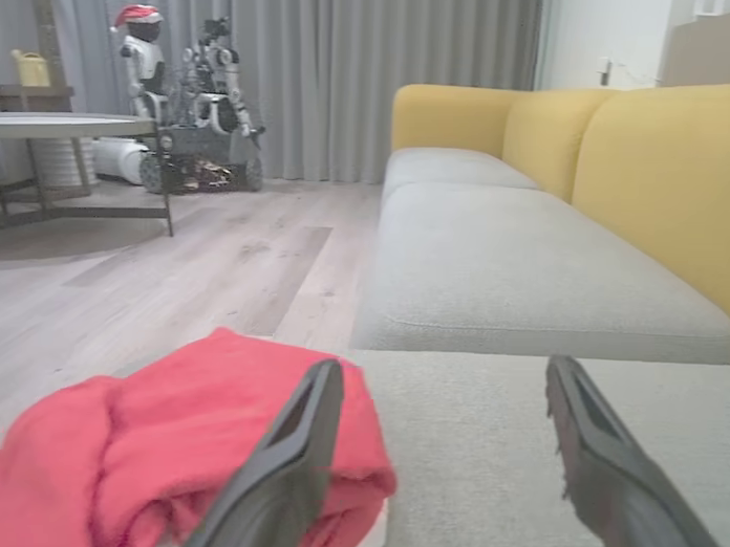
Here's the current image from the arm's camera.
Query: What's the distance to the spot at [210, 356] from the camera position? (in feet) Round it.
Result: 1 foot
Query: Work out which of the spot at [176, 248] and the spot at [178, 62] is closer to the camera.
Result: The spot at [176, 248]
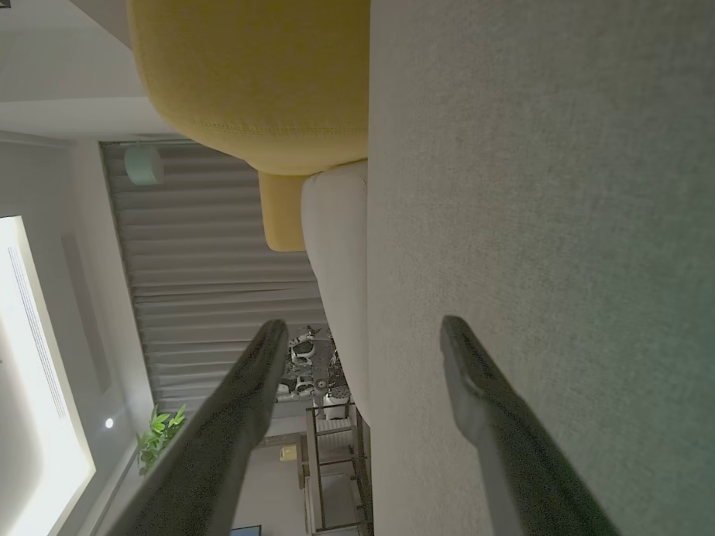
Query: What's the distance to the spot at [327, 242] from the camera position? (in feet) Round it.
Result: 3 feet
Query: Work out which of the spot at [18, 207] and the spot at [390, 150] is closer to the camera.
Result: The spot at [390, 150]
